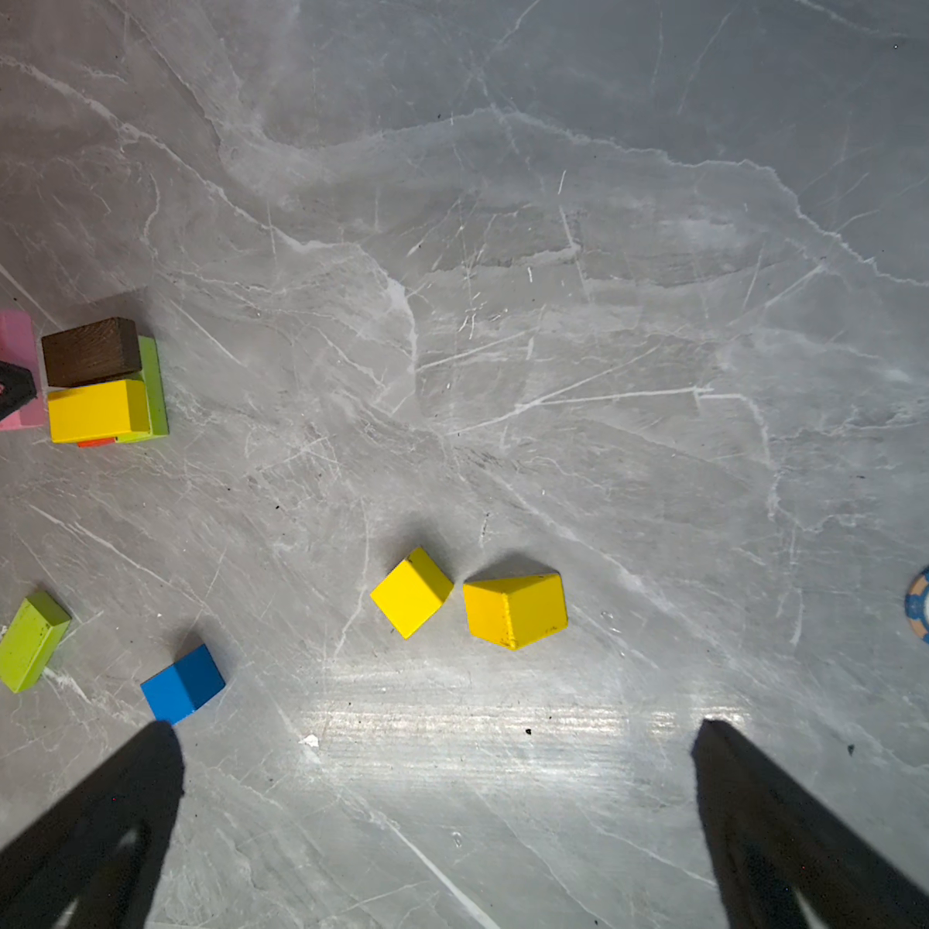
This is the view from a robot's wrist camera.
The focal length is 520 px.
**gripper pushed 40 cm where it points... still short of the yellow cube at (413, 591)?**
No.

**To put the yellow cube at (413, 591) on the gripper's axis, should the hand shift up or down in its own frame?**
Down.

